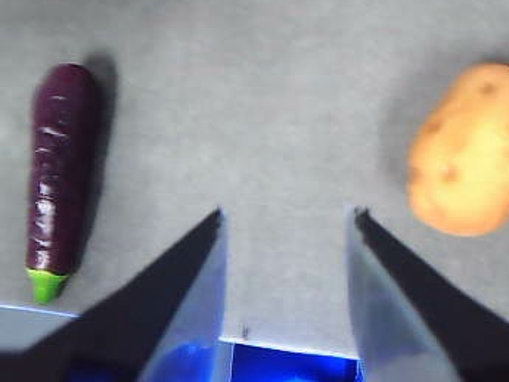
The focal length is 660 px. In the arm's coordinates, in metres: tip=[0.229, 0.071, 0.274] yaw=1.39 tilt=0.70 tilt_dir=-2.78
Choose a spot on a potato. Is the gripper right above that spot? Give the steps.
Potato: at (483, 148)
Where the gripper would land: (472, 237)
Offset right in the image ≈ 0.011 m
Offset up in the image ≈ 0.043 m
Image right, in the arm's axes = (cos(yaw), sin(yaw)) = (cos(1.39), sin(1.39)) = (0.180, 0.984)
Image up, in the arm's axes = (-sin(yaw), cos(yaw)) = (-0.984, 0.180)
Move = offset right · image right + offset up · image up = 0.011 · (0.180, 0.984) + 0.043 · (-0.984, 0.180) = (-0.040, 0.019) m
Target = tip + move = (0.229, 0.071) + (-0.040, 0.019) = (0.189, 0.090) m
Distance to move = √((-0.040)² + 0.019²) = 0.044 m
Lined up (within 0.02 m)? 0.044 ≥ 0.02, so no
